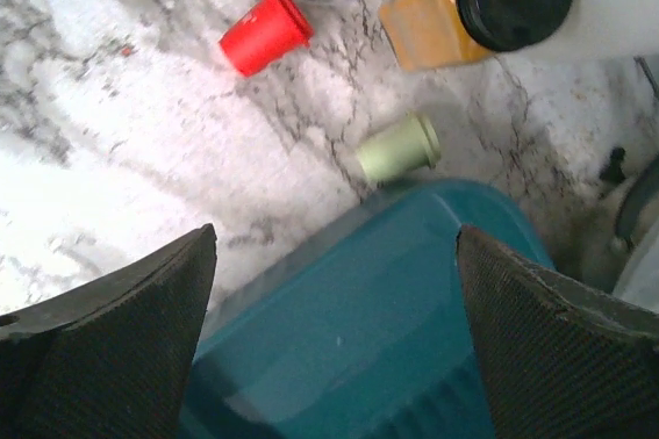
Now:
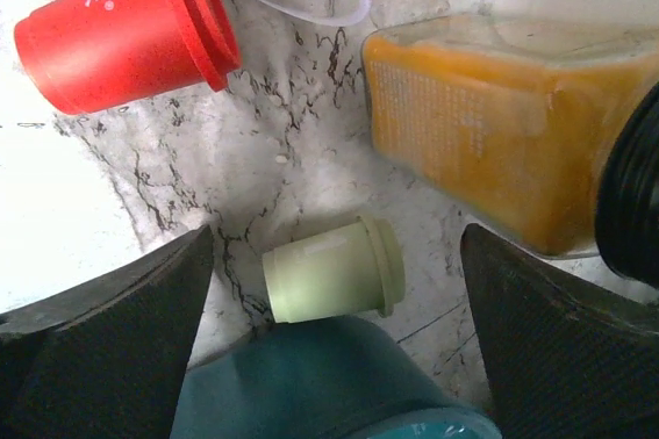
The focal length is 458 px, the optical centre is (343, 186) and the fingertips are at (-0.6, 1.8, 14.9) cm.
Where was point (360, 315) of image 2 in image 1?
[419, 171]
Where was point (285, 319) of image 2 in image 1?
[376, 184]
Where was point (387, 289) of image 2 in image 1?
[429, 152]
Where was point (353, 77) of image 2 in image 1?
[379, 32]
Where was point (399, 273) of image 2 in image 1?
[435, 142]
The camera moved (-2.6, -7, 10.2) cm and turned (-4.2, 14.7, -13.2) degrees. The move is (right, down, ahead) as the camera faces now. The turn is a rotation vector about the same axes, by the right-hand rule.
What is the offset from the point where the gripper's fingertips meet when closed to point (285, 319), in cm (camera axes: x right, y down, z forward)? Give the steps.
Same point in image 1: (376, 184)
Lens distortion: small
Corrected for the turn = (376, 184) rotated by (4.2, -14.7, 13.2) degrees = (262, 144)
Shift in y = 144 - 319 = -175 px
Pixels from centre = 144 - 186 = -42 px
Depth = (focal length · move down - pixels from centre · move ahead) / shift = (458 · (-7) - (-42) · 10.2) / (-175) = (-3206 - (-428.4)) / (-175) = -2777.6 / (-175) = 15.9 cm
Right of the camera = (x - centre x) · depth / focal length = (285 - 343) · 15.9 / 458 = -2.0 cm
Down from the camera = (y - centre y) · depth / focal length = (319 - 186) · 15.9 / 458 = 4.6 cm
From the fingertips = (right, down, depth) - fingertips = (-2.0, 4.6, 15.9) - (-0.6, 1.8, 14.9) = (-1.4, 2.8, 1.0) cm
Between the fingers? no
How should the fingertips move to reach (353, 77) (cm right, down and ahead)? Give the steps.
Same point in image 1: (379, 32)
Lens distortion: small
Corrected for the turn = (379, 32) rotated by (4.2, -14.7, 13.2) degrees = (301, -8)
Shift in y = -8 - 77 = -85 px
Pixels from centre = -8 - 186 = -194 px
Depth = (focal length · move down - pixels from centre · move ahead) / shift = (458 · (-7) - (-194) · 10.2) / (-85) = (-3206 - (-1978.8)) / (-85) = -1227.2 / (-85) = 14.4 cm
Right of the camera = (x - centre x) · depth / focal length = (353 - 343) · 14.4 / 458 = 0.3 cm
Down from the camera = (y - centre y) · depth / focal length = (77 - 186) · 14.4 / 458 = -3.4 cm
From the fingertips = (right, down, depth) - fingertips = (0.3, -3.4, 14.4) - (-0.6, 1.8, 14.9) = (0.9, -5.2, -0.5) cm
Between the fingers? no
